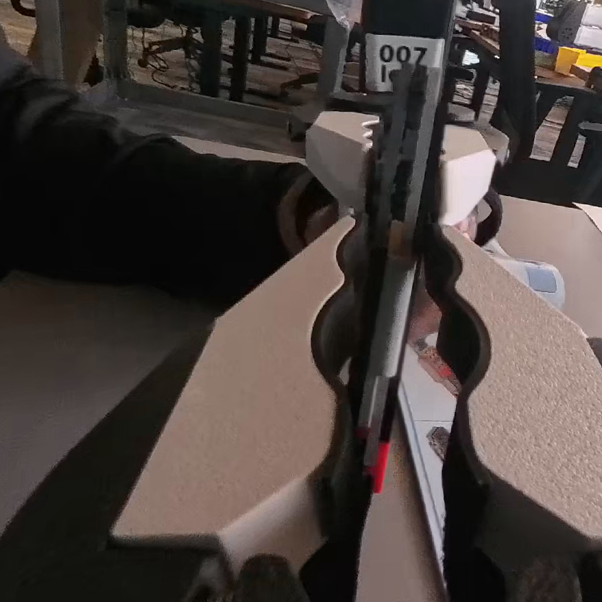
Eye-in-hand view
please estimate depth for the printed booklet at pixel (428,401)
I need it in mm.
Depth: 303 millimeters.

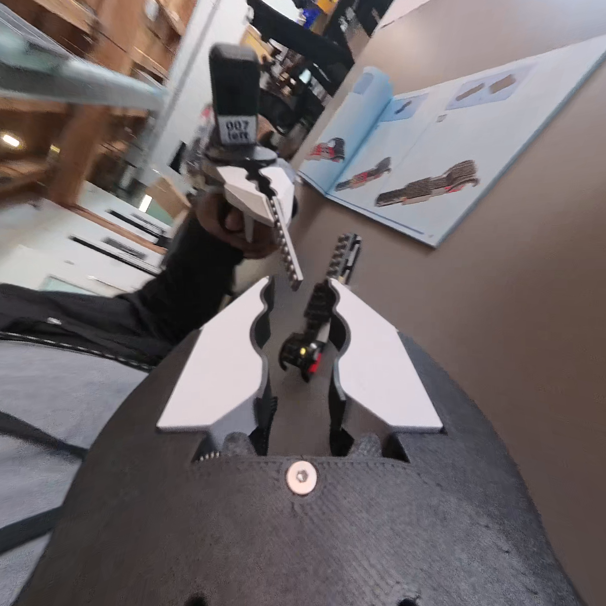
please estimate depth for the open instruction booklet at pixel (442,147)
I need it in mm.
Depth: 189 millimeters.

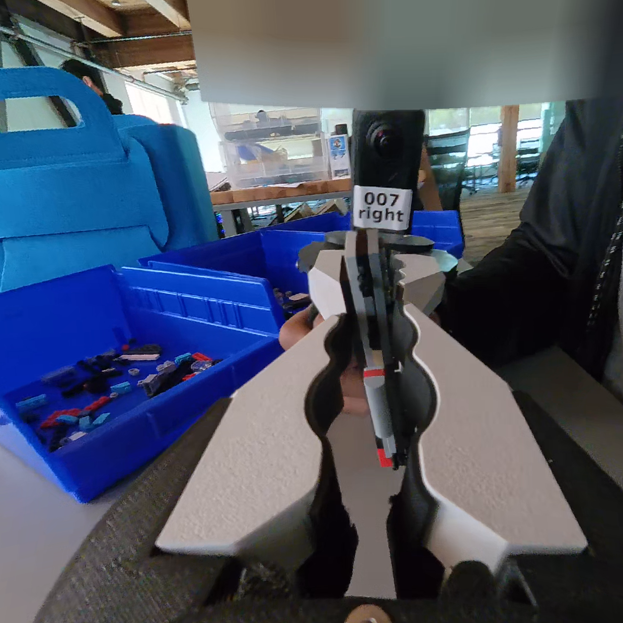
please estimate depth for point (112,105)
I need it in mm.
Depth: 3585 millimeters.

